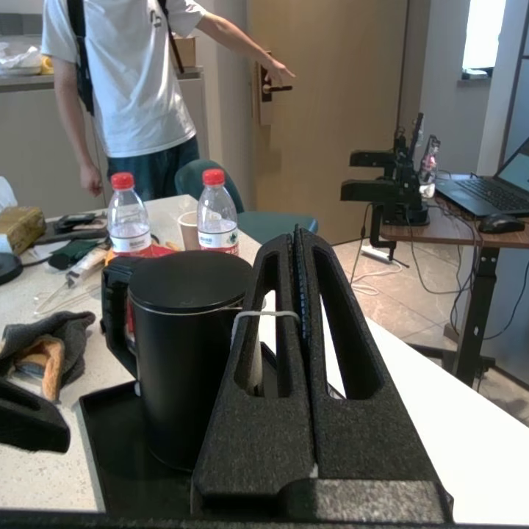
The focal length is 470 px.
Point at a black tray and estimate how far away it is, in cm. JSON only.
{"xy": [107, 433], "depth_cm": 52.0}
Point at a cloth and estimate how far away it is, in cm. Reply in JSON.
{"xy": [41, 352], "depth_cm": 63.2}
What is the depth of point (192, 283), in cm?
42.9
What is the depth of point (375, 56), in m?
2.53
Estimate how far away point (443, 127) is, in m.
3.10
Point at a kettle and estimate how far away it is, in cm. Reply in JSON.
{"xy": [184, 352], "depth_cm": 41.3}
